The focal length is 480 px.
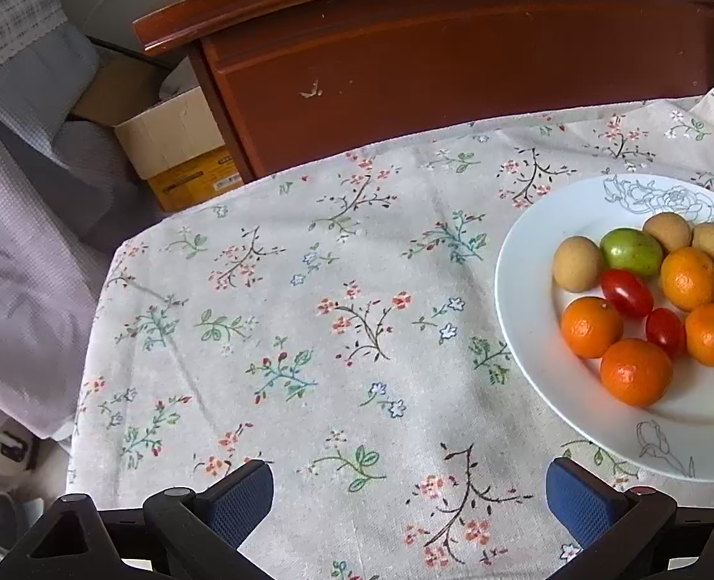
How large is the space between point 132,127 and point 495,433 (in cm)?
43.9

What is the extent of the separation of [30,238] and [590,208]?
19.08 inches

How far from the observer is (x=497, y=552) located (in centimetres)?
16.3

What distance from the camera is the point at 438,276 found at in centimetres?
26.1

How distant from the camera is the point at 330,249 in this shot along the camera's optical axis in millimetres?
301

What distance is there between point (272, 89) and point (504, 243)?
18.8 cm

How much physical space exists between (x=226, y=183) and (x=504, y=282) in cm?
36.5

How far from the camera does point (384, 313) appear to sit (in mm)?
255

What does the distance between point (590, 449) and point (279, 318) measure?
182 millimetres

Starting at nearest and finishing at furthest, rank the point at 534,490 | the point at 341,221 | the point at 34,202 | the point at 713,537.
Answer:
the point at 713,537 < the point at 534,490 < the point at 341,221 < the point at 34,202

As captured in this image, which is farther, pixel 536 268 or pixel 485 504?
pixel 536 268

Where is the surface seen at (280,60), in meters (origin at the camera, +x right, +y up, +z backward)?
(-0.054, 0.153, -0.289)

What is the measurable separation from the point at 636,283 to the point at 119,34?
0.738 m

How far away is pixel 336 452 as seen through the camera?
0.692ft

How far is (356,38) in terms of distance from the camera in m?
0.282

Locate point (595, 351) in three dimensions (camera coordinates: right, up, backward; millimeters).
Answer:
(106, -26, -191)

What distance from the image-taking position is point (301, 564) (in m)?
0.179

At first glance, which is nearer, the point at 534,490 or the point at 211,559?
the point at 211,559

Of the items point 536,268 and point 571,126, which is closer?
point 536,268

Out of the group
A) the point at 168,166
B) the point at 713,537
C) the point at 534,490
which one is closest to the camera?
the point at 713,537

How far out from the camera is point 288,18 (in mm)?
266

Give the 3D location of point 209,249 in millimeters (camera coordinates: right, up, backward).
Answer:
(-107, 31, -335)

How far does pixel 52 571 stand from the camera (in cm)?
5.7
